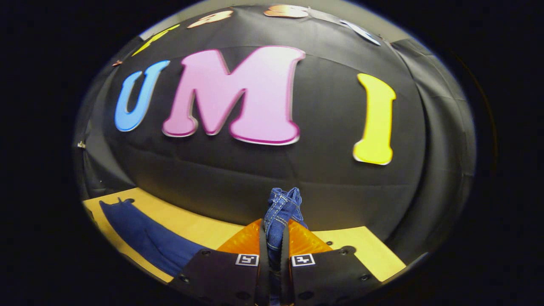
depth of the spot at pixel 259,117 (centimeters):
36.0
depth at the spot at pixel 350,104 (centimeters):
34.8
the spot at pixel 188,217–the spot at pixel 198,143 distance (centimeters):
39.2
